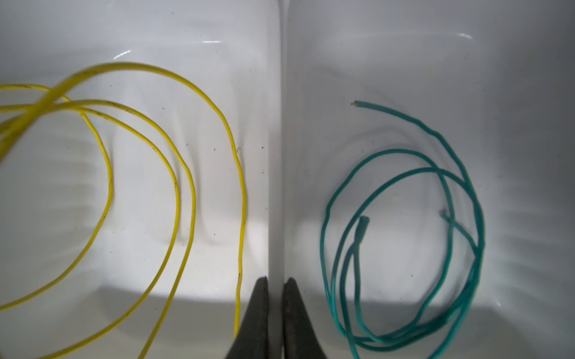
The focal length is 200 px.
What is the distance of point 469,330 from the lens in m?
0.134

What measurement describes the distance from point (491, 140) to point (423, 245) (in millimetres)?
77

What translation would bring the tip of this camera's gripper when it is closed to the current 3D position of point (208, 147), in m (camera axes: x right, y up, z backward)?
(-0.050, 0.070, -0.056)

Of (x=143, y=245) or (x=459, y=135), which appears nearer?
(x=459, y=135)

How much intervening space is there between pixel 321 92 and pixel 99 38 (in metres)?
0.153

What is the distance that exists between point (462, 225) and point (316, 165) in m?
0.102

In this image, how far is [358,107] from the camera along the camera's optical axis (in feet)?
0.457

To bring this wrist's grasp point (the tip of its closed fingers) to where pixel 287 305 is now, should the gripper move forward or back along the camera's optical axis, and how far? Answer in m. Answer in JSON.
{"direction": "back", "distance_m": 0.020}

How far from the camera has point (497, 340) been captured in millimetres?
130

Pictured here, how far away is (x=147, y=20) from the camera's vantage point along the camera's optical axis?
0.129 m

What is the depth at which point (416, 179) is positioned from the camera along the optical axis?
0.448ft

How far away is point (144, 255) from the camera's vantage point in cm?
15.9

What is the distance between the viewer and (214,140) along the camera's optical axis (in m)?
0.150

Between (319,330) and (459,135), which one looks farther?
(319,330)

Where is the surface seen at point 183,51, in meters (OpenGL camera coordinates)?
(-0.068, 0.084, -0.147)

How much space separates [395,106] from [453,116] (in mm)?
37

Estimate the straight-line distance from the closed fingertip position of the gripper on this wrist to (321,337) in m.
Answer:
0.095

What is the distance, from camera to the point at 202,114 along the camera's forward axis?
15.0 centimetres

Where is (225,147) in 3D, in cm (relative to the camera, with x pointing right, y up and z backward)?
(-3.9, 2.0, -15.0)

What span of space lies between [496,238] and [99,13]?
27.7 cm

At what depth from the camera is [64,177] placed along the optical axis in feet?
0.481

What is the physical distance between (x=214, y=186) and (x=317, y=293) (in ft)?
0.362

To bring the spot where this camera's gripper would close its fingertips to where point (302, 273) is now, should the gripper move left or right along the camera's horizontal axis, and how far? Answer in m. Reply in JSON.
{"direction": "right", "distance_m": 0.020}

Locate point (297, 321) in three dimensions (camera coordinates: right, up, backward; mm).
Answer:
(7, -45, -66)
